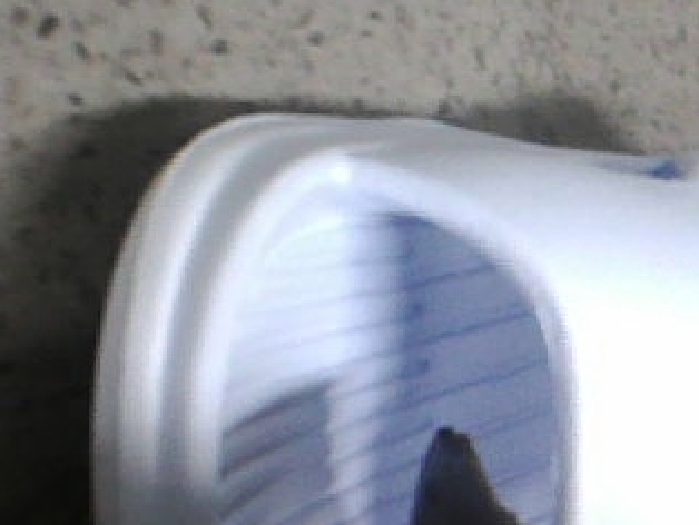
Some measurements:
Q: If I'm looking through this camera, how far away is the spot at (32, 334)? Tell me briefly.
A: The depth is 11.9 cm.
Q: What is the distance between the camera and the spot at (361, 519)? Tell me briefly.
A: About 13.9 cm from the camera.
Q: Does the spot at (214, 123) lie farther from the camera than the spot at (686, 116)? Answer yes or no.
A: No.
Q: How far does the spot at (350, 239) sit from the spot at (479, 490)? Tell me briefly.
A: They're about 3.9 cm apart.
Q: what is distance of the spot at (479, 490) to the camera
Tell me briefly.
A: Roughly 10.8 cm.
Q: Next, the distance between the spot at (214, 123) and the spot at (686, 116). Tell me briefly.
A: Roughly 13.5 cm in a straight line.
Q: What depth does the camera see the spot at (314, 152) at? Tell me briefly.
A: It's roughly 12.0 cm from the lens.
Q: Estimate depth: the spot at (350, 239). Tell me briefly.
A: Around 13.5 cm.
